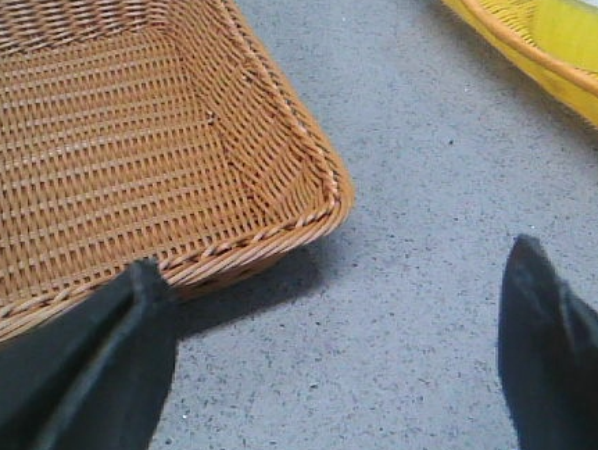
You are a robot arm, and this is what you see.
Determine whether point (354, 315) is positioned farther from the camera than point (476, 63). No.
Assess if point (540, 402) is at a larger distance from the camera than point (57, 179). No.
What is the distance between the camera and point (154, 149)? 45.9 centimetres.
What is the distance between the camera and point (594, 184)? 45.2 centimetres.
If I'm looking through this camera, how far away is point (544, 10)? 53.7 centimetres.
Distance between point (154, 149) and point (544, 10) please 33.3 centimetres.
